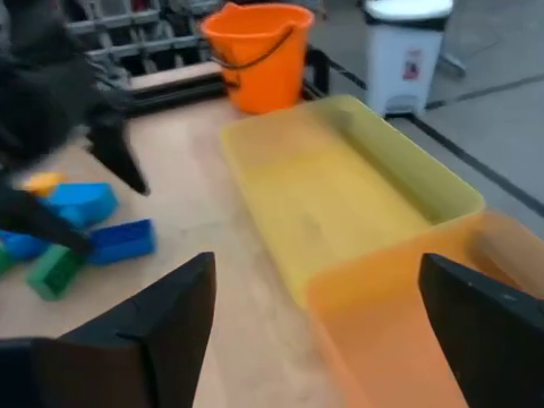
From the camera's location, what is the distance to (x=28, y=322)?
334 millimetres

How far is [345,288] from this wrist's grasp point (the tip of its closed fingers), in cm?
19.1

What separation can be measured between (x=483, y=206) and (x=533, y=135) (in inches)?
78.93

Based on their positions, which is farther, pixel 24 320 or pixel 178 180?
pixel 178 180

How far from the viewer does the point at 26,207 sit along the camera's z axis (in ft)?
0.876

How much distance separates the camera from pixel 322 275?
266 millimetres

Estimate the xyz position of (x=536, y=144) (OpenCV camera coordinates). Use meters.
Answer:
(1.353, -0.304, 1.803)

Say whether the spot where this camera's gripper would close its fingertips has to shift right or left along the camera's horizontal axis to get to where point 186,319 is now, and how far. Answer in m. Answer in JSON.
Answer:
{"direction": "left", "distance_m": 0.034}

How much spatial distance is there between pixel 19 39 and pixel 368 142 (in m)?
0.359

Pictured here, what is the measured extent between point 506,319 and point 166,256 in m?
0.348

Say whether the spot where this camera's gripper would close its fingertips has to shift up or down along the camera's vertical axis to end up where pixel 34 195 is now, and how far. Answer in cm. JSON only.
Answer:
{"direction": "up", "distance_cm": 2.5}

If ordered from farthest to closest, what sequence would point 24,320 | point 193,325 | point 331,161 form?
point 331,161 > point 24,320 > point 193,325

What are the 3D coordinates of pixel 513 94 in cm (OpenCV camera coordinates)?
(150.9, -68.2, 220.7)

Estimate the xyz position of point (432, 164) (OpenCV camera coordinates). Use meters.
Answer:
(0.158, -0.038, 0.353)

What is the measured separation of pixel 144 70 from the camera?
80.57 inches

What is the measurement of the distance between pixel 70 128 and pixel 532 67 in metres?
3.066

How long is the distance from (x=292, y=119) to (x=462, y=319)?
1.336 feet

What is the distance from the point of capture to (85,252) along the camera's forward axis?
0.311 metres

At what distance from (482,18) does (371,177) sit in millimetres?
3795

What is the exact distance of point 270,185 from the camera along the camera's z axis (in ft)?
1.476

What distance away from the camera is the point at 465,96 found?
2239 mm

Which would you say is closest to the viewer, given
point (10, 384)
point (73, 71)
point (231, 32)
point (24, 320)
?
point (10, 384)

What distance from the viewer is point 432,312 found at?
0.096 metres

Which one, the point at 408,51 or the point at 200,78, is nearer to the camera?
the point at 200,78

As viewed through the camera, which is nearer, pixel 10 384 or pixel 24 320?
pixel 10 384

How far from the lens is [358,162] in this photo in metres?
0.463

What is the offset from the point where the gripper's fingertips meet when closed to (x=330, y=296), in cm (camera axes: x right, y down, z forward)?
(3.1, 5.4, 17.9)
